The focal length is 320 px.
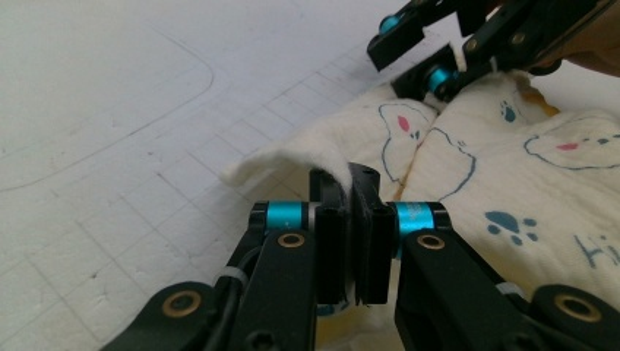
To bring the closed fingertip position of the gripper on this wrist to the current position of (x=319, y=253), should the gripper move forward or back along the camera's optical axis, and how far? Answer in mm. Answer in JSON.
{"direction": "back", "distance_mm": 32}

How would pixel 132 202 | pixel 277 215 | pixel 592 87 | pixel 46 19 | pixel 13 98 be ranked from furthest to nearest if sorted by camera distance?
pixel 592 87 → pixel 46 19 → pixel 13 98 → pixel 132 202 → pixel 277 215

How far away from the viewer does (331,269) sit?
82 millimetres

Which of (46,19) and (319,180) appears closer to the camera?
(319,180)

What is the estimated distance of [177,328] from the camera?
5.0 centimetres

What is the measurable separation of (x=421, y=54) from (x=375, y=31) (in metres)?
0.050

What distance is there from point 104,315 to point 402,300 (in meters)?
0.110

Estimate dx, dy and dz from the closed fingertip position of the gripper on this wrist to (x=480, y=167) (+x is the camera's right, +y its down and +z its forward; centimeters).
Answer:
(6.6, -1.1, 2.6)

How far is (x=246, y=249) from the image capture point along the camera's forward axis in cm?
7.7

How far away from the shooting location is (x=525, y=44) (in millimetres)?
172

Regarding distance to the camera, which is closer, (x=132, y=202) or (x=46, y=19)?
(x=132, y=202)

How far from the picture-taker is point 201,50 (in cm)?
23.2

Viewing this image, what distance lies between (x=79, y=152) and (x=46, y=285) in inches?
2.70

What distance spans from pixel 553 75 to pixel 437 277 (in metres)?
0.350

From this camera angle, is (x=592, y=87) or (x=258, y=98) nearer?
(x=258, y=98)

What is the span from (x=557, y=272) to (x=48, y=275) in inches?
7.01

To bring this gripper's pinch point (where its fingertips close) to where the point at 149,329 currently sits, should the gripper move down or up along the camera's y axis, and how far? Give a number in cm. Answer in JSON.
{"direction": "down", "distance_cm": 1.7}

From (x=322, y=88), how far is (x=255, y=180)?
0.320 ft

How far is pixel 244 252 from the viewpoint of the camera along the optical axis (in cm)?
7.6

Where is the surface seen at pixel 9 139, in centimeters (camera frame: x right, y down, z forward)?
(-15.0, -1.8, 15.8)

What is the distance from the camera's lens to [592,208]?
0.106m

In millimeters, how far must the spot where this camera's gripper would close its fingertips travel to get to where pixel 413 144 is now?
72

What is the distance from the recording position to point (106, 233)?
0.448 ft

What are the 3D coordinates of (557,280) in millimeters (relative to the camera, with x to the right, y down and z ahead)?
(74, 31, 94)

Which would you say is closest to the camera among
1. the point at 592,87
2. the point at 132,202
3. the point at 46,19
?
the point at 132,202

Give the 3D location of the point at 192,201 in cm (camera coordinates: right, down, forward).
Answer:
(-5.7, 1.2, 15.3)

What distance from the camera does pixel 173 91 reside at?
0.656 feet
